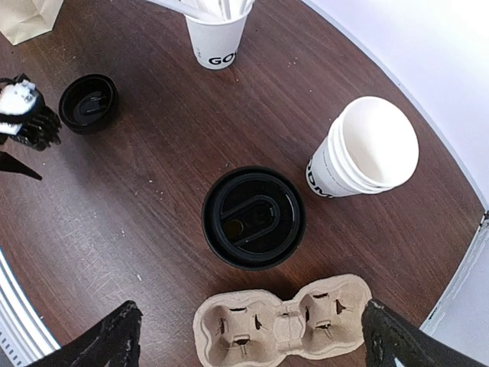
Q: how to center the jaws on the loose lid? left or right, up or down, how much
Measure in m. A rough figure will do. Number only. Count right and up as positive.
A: (-0.23, 0.06)
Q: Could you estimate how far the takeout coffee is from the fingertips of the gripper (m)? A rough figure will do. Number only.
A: 0.12
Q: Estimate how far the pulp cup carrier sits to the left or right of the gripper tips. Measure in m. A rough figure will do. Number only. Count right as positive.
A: 0.04
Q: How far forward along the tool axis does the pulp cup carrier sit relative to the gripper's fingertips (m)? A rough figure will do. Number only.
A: 0.11
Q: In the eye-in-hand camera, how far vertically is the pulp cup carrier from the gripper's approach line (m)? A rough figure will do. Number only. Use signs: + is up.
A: -0.16
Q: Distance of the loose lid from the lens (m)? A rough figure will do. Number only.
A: 0.31
